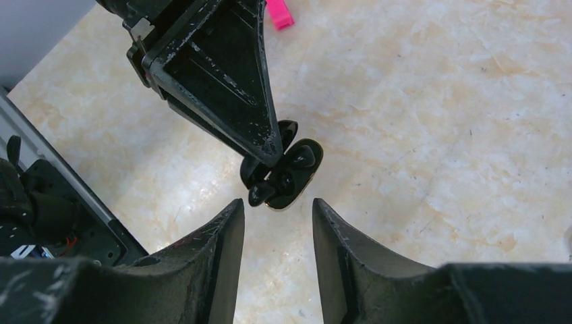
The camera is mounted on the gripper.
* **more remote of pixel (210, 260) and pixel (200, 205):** Pixel (200, 205)
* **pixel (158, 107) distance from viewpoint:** 414 mm
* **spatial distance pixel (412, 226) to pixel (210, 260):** 297 mm
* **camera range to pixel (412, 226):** 323 mm
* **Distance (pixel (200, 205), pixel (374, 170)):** 218 mm
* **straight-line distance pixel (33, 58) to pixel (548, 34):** 785 mm
